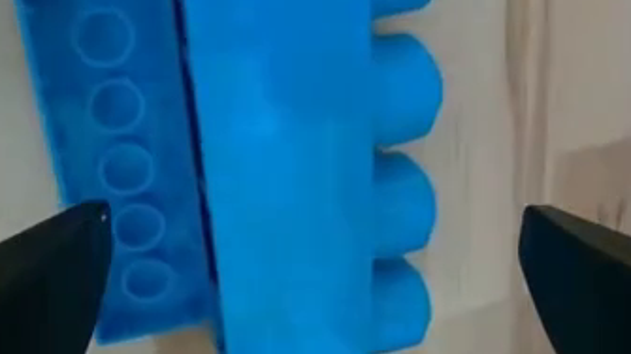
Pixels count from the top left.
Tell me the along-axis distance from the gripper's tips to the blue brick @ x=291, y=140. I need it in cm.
About 2.4 cm.
